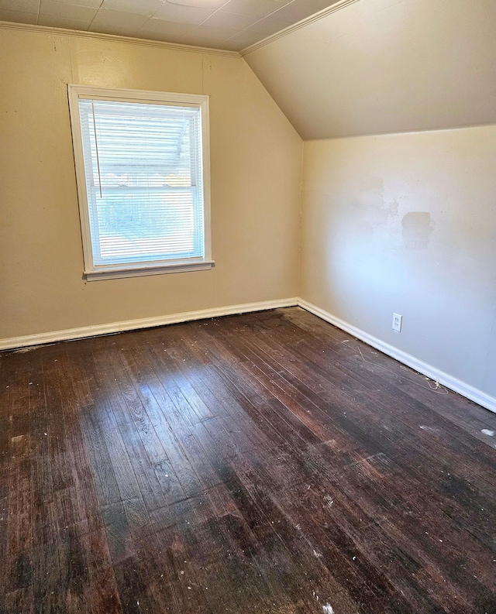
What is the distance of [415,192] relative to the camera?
2893 mm

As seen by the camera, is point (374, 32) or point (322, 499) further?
point (374, 32)

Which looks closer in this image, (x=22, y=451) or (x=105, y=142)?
(x=22, y=451)

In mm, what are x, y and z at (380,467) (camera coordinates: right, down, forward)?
(644, 782, 2037)

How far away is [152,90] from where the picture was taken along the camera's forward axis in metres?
3.32

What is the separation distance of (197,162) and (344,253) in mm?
1527

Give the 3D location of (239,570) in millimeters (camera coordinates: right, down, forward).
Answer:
(-32, 956, 1518)

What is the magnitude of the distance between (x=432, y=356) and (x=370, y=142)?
5.51ft

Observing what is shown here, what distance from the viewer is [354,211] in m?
3.52

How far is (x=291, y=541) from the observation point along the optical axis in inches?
64.1

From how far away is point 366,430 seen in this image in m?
2.32

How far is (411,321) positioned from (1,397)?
9.26 feet

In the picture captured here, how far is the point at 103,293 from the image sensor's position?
11.8 feet

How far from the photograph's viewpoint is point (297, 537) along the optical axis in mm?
1646

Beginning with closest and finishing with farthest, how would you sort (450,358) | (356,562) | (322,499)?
(356,562), (322,499), (450,358)

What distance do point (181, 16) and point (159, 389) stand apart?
2.42 m

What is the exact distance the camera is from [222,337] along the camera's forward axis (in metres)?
3.61

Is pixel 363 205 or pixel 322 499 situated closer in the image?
pixel 322 499

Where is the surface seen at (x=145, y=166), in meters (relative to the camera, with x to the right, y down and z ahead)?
(-0.86, -1.17, 3.48)

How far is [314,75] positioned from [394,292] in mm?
1728

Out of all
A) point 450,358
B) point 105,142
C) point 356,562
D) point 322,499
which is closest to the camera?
point 356,562

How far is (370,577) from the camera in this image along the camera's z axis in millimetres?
1482

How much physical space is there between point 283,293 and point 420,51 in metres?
2.52
